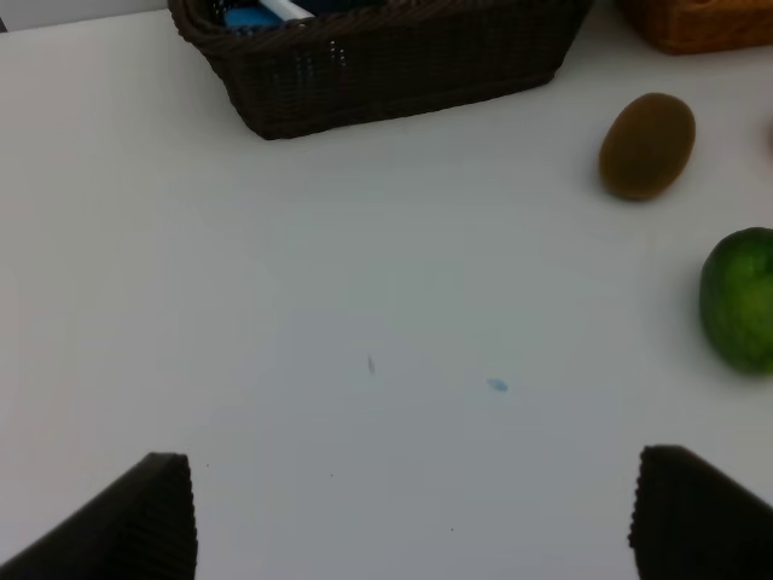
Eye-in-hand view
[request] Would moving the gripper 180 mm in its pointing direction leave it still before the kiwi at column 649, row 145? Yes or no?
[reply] Yes
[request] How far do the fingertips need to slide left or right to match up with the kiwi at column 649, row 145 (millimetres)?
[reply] I'd say 160 mm to the right.
